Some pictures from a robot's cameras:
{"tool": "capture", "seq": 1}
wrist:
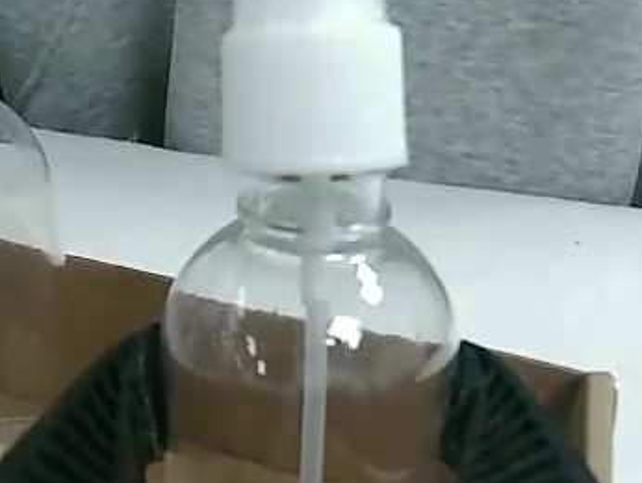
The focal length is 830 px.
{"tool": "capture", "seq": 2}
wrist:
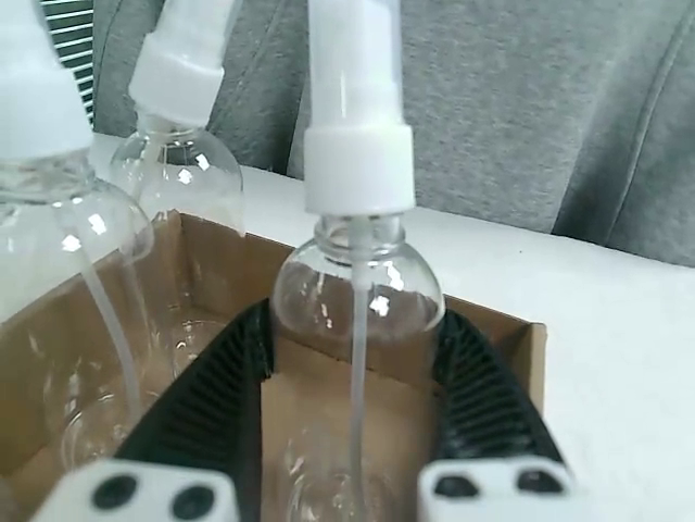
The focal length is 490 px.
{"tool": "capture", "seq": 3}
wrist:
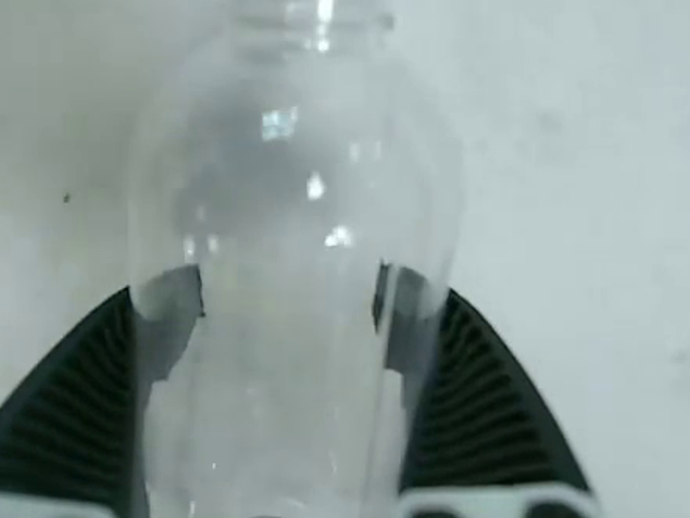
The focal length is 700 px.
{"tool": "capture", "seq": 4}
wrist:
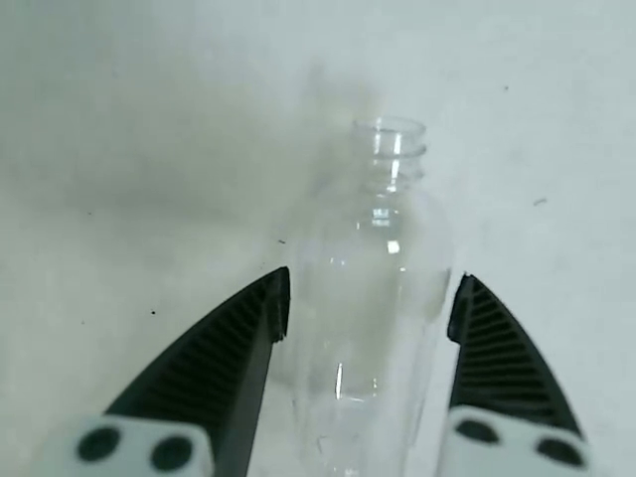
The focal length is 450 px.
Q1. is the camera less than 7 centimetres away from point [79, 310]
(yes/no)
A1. no

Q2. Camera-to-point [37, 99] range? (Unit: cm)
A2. Point [37, 99] sits about 13.2 centimetres away.

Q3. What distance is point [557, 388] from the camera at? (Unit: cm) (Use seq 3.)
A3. The depth is 17.5 centimetres.

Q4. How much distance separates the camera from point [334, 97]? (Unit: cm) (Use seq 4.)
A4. It's roughly 13.2 centimetres from the lens.

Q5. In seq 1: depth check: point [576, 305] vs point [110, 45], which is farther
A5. Farther: point [110, 45]

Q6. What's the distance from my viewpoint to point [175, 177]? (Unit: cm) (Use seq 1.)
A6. Close to 34.1 centimetres.

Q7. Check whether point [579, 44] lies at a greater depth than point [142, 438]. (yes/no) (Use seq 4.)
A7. yes

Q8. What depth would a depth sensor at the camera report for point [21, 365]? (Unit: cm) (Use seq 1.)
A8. Roughly 20.4 centimetres.

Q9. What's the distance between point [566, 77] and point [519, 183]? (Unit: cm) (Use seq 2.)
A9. Looks like 8.3 centimetres.

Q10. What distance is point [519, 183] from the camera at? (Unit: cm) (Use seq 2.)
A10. 38.6 centimetres from the camera.

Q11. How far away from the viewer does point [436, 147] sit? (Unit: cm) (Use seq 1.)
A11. Approximately 30.3 centimetres.

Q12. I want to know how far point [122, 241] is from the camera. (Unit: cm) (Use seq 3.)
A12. The depth is 15.5 centimetres.

